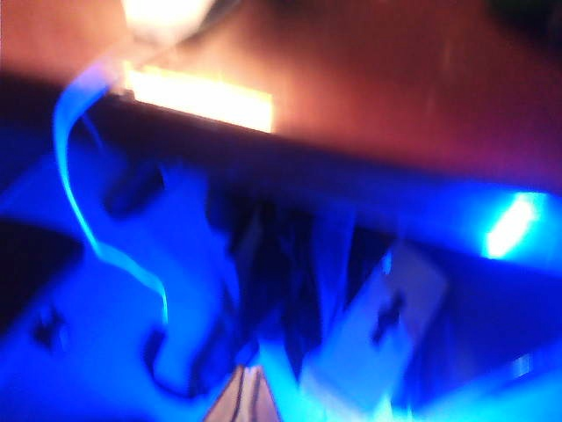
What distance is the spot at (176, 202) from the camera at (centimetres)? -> 112.2 centimetres
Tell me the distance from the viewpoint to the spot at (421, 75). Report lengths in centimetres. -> 25.8 centimetres
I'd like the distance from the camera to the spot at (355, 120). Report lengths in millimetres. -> 232 millimetres
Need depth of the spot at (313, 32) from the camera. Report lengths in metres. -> 0.283 metres
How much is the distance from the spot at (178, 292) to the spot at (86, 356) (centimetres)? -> 23.3 centimetres
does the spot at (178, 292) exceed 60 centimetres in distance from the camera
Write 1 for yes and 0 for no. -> 1
